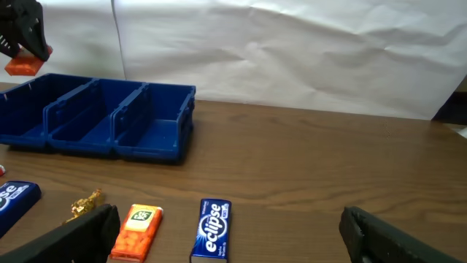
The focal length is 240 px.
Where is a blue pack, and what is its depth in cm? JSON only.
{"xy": [209, 248], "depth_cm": 24.3}
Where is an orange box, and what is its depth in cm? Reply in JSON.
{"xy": [139, 229], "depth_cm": 25.8}
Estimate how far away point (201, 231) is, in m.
0.26
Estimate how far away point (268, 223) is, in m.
0.30
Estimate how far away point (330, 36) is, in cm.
51.9
